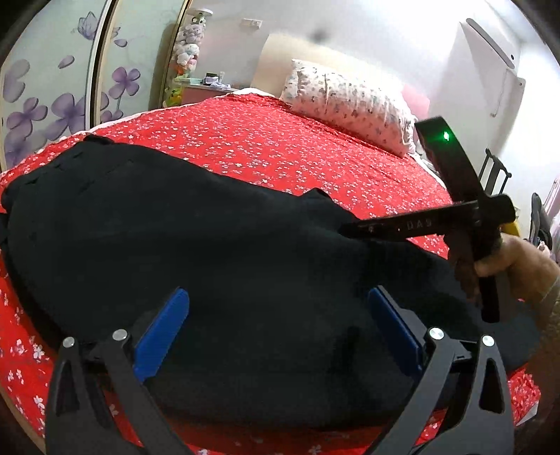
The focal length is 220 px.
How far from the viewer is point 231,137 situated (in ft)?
1.456

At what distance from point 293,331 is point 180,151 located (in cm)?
33.4

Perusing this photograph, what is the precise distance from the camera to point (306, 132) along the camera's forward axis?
2.425 feet

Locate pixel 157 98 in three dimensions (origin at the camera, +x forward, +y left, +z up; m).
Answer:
(1.520, 1.143, 1.216)

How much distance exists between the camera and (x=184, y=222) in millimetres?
151

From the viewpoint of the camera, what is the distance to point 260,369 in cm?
10.2

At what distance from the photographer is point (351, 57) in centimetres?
128.7

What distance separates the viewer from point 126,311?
0.094 meters

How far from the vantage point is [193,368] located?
91 mm

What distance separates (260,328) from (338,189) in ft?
1.050

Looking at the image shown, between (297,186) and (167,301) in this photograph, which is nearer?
(167,301)

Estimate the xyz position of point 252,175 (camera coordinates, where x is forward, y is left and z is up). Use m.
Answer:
(0.326, 0.042, 0.081)

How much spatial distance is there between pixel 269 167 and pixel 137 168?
0.240 m

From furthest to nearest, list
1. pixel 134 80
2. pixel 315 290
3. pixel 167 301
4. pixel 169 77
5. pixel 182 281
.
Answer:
1. pixel 169 77
2. pixel 134 80
3. pixel 315 290
4. pixel 182 281
5. pixel 167 301

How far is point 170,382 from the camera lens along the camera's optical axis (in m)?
0.081

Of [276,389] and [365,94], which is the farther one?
[365,94]

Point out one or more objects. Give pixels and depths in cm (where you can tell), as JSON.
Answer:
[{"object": "red flowered bed", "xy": [280, 147], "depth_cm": 49.1}, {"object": "white patterned pillow", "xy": [351, 105], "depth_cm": 94.6}, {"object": "dark chair", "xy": [495, 175]}]

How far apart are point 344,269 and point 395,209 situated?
12.26 inches
